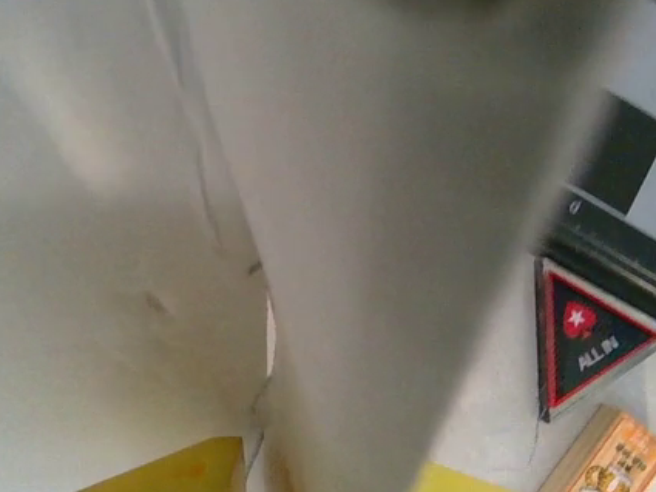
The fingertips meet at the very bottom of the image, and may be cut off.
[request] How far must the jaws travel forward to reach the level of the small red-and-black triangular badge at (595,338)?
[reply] That'd be 14.7 cm.
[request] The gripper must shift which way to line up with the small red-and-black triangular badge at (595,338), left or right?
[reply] Confirmed: right.
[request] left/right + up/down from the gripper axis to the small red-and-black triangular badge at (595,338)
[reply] The gripper should go 13.3 cm right and 8.0 cm down.
